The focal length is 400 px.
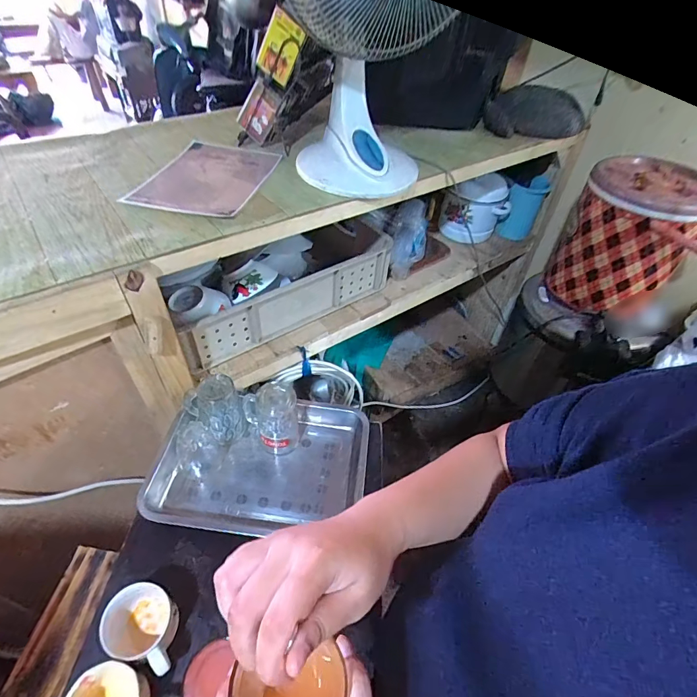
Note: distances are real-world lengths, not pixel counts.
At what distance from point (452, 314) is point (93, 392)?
136.3 cm

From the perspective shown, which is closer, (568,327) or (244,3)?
(568,327)

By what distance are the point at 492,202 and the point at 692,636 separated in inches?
50.49

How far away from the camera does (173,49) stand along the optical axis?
7.306ft

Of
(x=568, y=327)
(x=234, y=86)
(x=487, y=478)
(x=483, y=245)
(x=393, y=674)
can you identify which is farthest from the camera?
(x=234, y=86)

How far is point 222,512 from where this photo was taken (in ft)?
2.092

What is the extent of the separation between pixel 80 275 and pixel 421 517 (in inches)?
21.86

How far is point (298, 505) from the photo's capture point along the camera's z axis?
65.5 cm

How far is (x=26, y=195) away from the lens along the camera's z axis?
69.6cm

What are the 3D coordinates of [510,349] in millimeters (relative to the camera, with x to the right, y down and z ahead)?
(467, 6, 1183)

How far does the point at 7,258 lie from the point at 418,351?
134.5 centimetres

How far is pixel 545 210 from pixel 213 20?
76.81 inches

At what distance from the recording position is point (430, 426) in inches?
66.15

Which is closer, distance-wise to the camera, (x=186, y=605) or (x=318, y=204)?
(x=186, y=605)

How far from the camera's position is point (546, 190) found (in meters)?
1.297

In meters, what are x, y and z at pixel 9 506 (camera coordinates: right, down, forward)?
(-0.596, 0.278, 0.685)

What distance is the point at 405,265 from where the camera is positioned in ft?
3.901

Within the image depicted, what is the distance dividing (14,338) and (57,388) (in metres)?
0.152

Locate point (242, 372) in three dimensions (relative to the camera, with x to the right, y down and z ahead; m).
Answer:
(-0.234, 0.055, 0.878)

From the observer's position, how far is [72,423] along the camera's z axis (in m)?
0.717

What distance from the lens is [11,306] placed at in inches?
20.57

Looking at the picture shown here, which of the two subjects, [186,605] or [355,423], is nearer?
[186,605]

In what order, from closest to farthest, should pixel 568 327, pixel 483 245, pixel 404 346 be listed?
pixel 568 327 < pixel 483 245 < pixel 404 346
